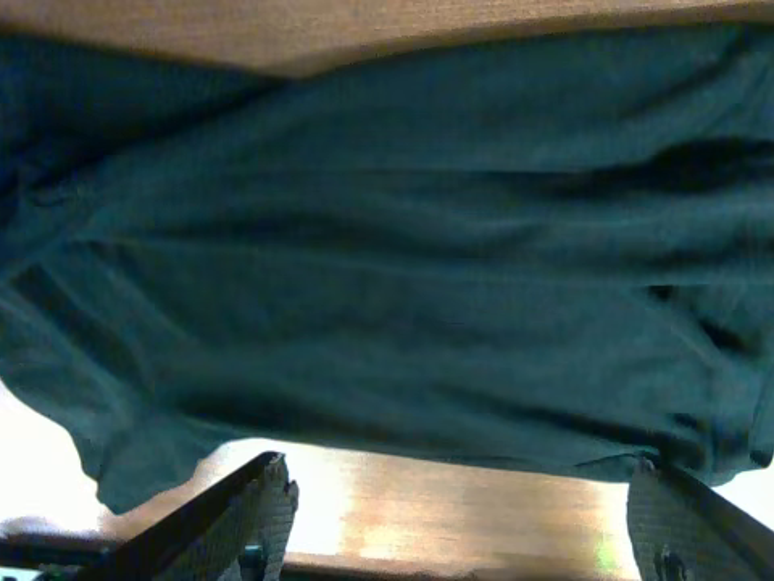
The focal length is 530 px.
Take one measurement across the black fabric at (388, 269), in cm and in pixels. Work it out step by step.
Real size ≈ 26.4 cm
Opposite edges: (388, 58), (388, 452)
Size in pixels = 452 - 58 = 394 px
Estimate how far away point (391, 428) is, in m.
0.380
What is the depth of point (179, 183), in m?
0.322
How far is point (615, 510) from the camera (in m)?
0.382
